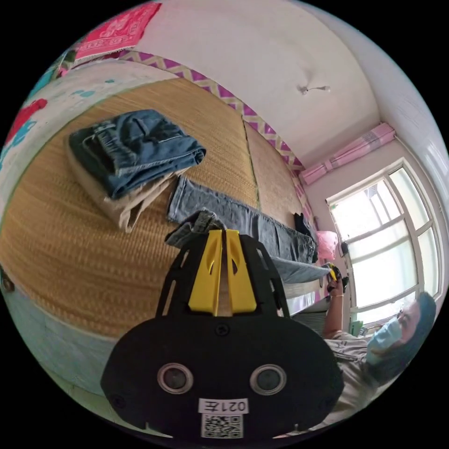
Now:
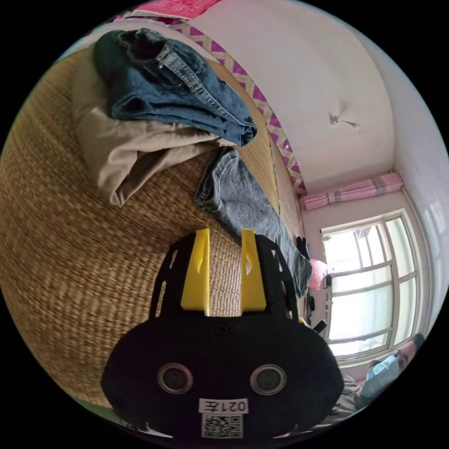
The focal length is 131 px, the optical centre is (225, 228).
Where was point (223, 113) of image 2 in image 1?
[165, 161]
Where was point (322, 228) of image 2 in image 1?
[327, 198]
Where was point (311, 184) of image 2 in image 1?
[305, 157]
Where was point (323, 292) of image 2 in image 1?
[341, 261]
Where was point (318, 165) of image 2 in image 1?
[305, 138]
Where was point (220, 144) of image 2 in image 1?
[177, 174]
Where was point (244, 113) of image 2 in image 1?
[184, 147]
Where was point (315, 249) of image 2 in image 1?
[324, 220]
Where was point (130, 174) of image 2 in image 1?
[130, 218]
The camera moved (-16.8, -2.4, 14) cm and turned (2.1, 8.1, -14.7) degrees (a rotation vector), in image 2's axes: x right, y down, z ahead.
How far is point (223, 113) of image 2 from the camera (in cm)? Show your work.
In image 1: (165, 161)
Lens distortion: too large to triangulate
Depth by eye ≈ 18.6 cm
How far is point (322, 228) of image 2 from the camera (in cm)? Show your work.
In image 1: (327, 198)
Lens distortion: too large to triangulate
Depth by eye ≈ 199.2 cm
